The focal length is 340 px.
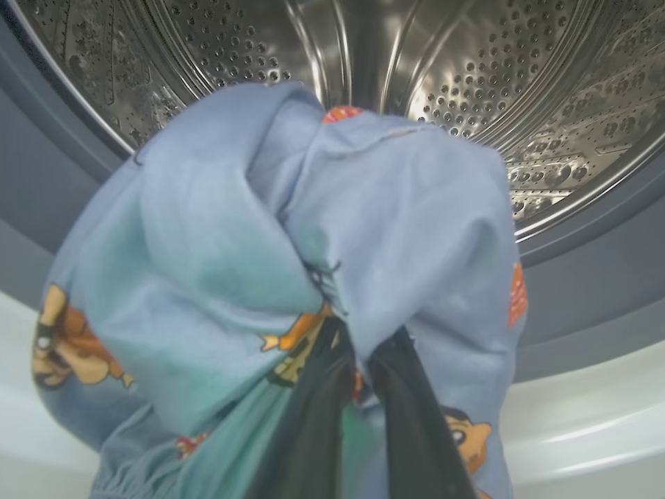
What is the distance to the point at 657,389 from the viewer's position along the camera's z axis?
142 millimetres

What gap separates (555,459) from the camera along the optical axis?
0.550 ft

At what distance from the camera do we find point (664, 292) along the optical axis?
0.11 m

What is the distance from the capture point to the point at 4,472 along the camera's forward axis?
150 millimetres

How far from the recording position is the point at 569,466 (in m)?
0.17

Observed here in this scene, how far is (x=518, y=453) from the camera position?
0.567 ft

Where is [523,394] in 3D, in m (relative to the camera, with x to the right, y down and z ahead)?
(0.091, 0.070, 0.155)

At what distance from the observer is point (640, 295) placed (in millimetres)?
116

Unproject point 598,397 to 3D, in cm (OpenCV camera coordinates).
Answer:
(12.7, 7.1, 15.0)

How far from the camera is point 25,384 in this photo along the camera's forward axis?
14.0cm

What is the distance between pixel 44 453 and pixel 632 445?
0.28m

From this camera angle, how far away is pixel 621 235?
0.425 feet

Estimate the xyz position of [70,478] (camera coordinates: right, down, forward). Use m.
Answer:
(-0.119, 0.104, 0.164)
